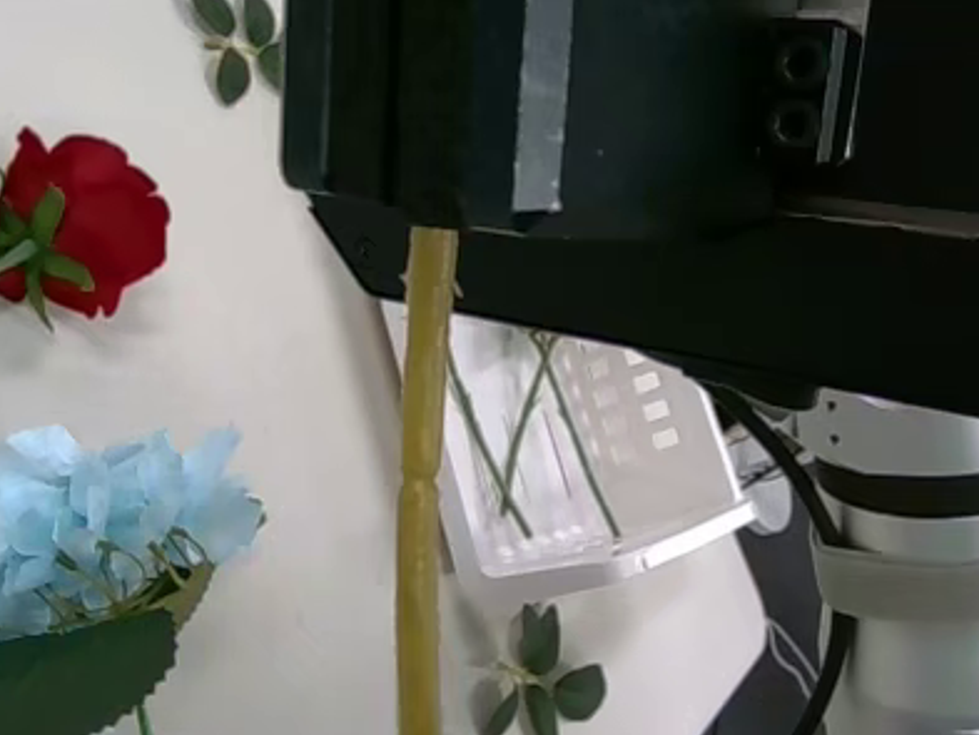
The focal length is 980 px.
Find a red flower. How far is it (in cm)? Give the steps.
Pixel: (113, 220)
Edges: (43, 293), (103, 143)
Size in pixels = sqrt((103 - 43)**2 + (293 - 143)**2) = 162 px
Real size ~ 8.0 cm
Depth = focal length * real size / size in pixels = 980 * 8.0 / 162 = 48.4 cm
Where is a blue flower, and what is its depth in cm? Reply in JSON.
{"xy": [43, 524], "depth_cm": 37.1}
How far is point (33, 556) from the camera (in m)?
0.368
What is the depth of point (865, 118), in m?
0.107
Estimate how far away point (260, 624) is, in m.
0.530
